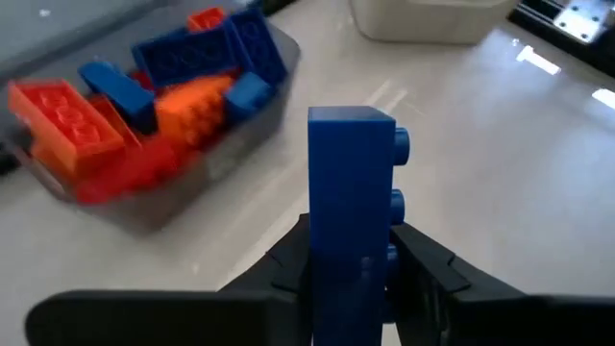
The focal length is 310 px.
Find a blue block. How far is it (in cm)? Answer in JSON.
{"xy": [108, 82], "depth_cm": 22.5}
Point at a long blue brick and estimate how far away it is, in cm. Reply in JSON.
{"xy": [176, 58], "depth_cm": 22.7}
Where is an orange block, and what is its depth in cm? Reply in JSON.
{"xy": [190, 107], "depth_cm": 21.3}
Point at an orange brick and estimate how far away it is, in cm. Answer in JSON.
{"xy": [99, 100], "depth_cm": 22.0}
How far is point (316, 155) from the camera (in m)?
0.071
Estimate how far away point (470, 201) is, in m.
0.297
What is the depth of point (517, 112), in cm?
36.1
